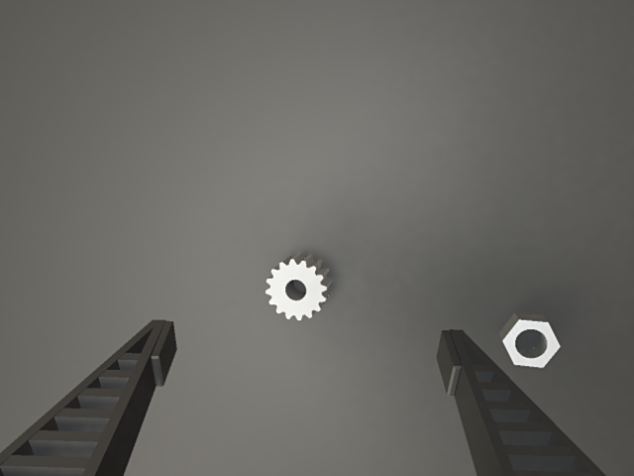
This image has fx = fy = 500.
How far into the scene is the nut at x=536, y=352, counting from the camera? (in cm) Looks like 20.8 centimeters.
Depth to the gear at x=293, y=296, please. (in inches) About 8.7 inches from the camera.
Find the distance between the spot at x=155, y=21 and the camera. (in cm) Close to 22.5 centimeters.
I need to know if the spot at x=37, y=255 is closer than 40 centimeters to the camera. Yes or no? Yes.
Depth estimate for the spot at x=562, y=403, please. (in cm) Depth: 21.4 centimeters.
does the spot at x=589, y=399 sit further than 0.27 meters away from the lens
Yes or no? No.
